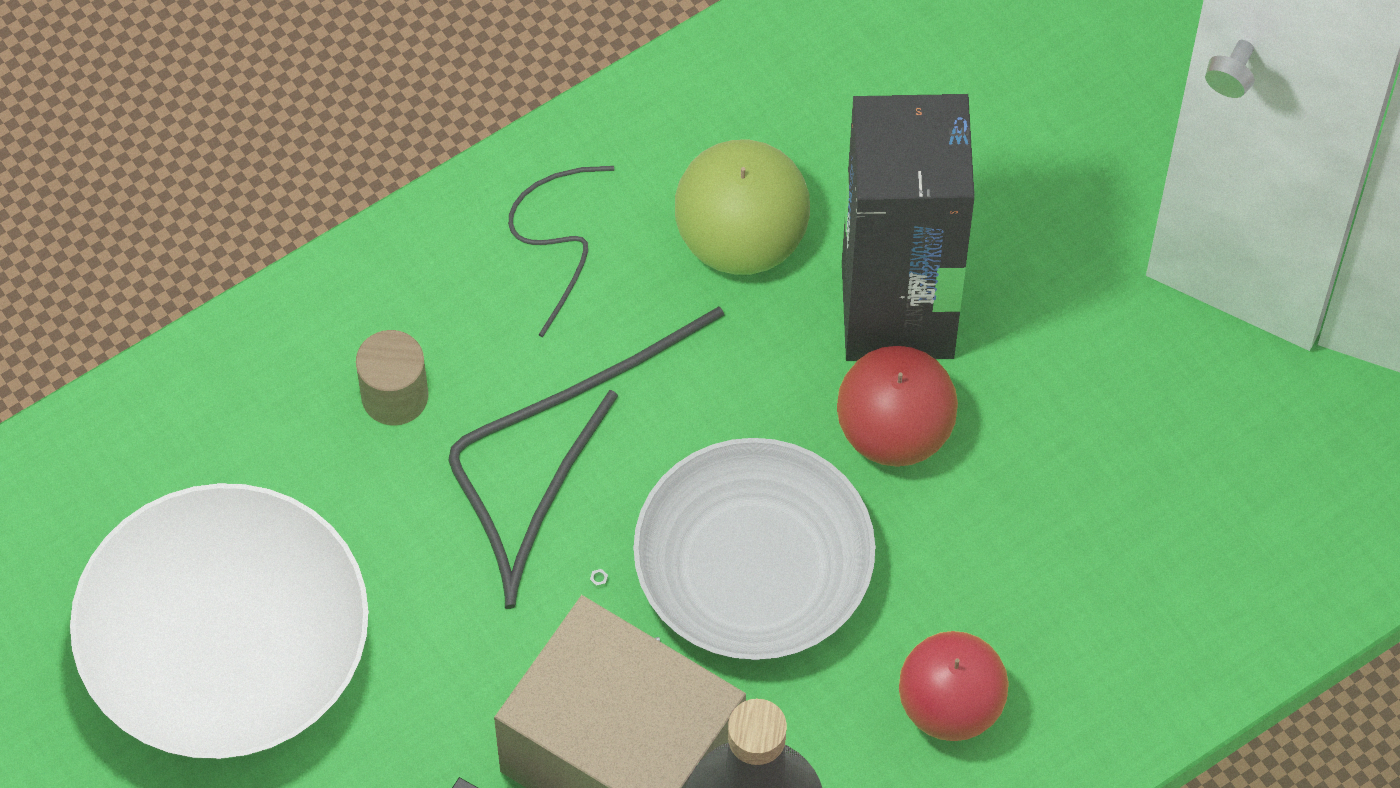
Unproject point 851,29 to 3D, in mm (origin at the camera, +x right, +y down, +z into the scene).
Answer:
(97, -233, 2724)

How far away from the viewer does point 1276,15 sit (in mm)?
2323

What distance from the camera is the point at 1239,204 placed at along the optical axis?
2514mm

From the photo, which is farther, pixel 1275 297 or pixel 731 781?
pixel 1275 297

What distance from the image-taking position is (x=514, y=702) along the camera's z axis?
2428 millimetres

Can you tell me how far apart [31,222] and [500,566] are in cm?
119.2

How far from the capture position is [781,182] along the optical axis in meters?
2.594

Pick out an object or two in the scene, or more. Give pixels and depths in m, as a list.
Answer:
- bowl [219, 621]: 2.541 m
- box [906, 222]: 2.459 m

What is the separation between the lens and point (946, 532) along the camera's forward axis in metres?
2.571

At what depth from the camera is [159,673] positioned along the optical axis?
2.525 meters

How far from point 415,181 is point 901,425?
1.188 feet

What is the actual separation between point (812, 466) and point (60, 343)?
118.7 cm

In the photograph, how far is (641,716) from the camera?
2424mm

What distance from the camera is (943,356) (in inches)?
103.06

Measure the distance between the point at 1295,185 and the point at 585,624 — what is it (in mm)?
482

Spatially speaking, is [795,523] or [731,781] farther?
[795,523]

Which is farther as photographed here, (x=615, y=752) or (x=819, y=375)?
(x=819, y=375)

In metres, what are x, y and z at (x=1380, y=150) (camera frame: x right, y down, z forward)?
(0.383, -0.137, 2.402)
